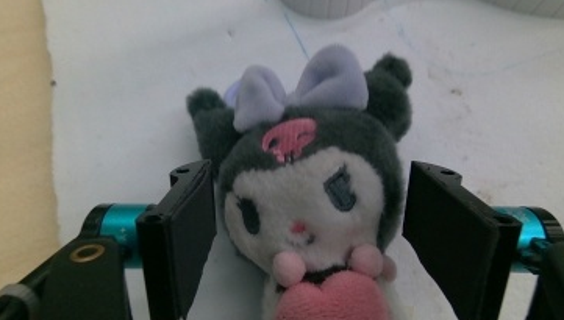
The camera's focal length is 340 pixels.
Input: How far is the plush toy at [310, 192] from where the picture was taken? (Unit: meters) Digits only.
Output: 0.095
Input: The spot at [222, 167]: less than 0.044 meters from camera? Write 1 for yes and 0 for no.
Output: 0
